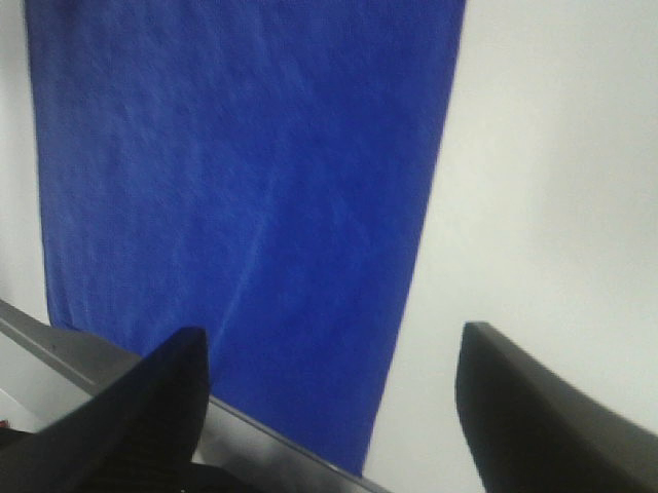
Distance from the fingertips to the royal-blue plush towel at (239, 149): two hundred twenty-five millimetres.
